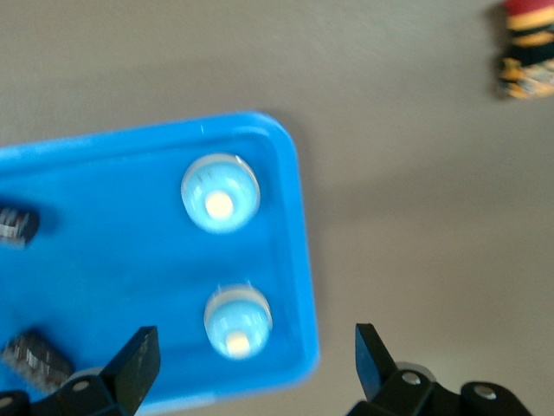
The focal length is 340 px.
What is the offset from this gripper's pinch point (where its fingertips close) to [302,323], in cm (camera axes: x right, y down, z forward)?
(3.3, 4.7, 14.8)

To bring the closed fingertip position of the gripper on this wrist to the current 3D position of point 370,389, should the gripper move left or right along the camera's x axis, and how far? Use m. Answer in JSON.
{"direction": "right", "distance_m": 0.045}

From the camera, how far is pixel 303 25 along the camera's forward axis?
26.2cm

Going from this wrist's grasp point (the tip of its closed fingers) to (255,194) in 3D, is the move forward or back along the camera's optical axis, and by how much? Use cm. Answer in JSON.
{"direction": "forward", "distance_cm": 10.4}

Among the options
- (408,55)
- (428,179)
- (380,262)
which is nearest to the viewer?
(408,55)

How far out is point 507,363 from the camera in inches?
15.74

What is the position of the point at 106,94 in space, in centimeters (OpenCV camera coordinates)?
(-13.7, -9.0, 26.2)

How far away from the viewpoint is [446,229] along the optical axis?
33.3 cm

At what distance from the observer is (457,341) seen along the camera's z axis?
381 mm

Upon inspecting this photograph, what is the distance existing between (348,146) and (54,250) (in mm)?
275

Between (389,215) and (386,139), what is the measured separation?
72mm

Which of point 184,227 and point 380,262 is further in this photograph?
point 380,262

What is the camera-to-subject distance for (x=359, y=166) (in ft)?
0.99

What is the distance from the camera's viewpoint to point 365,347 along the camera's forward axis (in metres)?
0.13

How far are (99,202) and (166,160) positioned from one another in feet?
0.23

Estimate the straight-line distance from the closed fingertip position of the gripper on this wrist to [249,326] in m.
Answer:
0.14

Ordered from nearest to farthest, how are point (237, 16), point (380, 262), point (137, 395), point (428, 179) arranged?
point (137, 395) < point (237, 16) < point (428, 179) < point (380, 262)

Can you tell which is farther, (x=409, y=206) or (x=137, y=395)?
(x=409, y=206)

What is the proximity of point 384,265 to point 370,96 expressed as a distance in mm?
165

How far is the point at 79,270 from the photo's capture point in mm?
302

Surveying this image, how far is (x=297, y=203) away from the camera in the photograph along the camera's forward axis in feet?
0.90

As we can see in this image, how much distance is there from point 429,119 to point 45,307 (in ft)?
1.28

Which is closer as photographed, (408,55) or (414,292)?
(408,55)

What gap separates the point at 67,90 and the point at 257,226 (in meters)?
0.19

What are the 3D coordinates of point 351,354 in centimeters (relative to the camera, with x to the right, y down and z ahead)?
(8.1, 16.0, 37.0)

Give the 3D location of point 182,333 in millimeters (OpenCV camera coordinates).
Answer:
(-97, 124, 334)

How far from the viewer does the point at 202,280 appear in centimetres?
31.9
